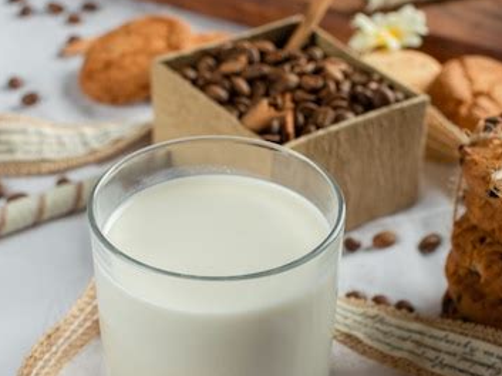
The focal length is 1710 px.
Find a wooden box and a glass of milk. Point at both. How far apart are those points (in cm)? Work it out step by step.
Wooden box: pixel (337, 148), depth ~ 68.9 cm
Glass of milk: pixel (216, 308), depth ~ 54.3 cm
Difference across the image ~ 7.6 cm
Depth difference = 68.9 - 54.3 = 14.6 cm
Distance = sqrt(difference across the image**2 + depth difference**2) = sqrt(7.6**2 + 14.6**2) = 16.5 cm
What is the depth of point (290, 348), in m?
0.564
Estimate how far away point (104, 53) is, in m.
0.795
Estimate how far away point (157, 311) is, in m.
0.546
